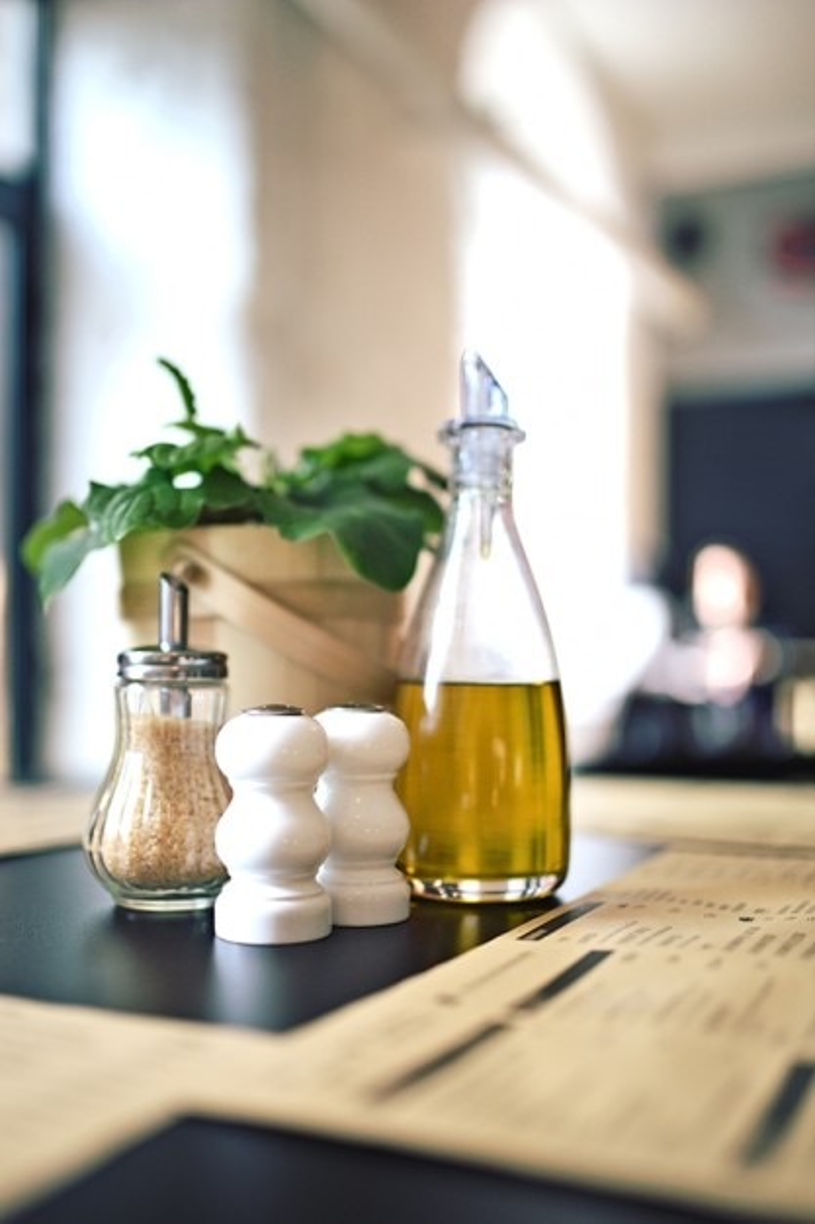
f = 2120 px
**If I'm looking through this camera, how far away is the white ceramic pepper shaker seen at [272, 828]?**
0.854 meters

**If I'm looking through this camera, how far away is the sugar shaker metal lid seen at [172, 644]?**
0.947 meters

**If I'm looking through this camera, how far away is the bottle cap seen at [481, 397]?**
0.966 meters

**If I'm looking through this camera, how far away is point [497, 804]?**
0.939 meters

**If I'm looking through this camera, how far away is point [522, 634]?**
0.980 meters

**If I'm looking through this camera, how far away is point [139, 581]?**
1.079 meters

